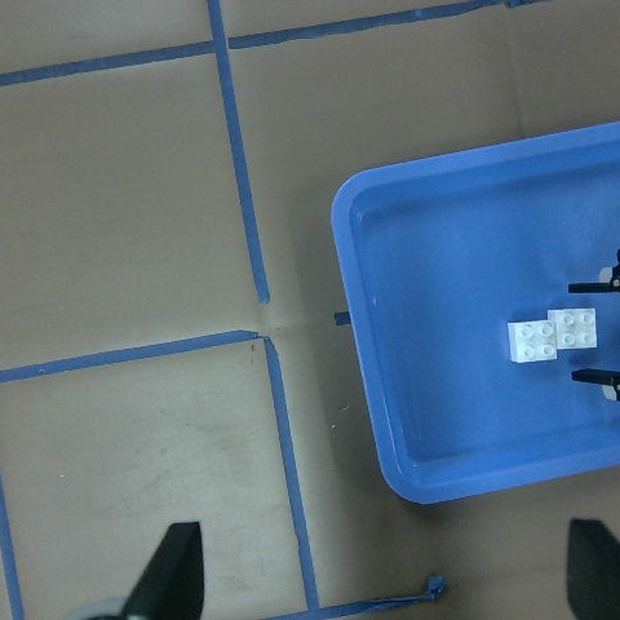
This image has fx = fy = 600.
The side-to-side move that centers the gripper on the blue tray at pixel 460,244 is 8.7 centimeters right.
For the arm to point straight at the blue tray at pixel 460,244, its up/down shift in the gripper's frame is 7.7 centimeters up.
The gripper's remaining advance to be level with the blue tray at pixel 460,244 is 34.9 centimeters.
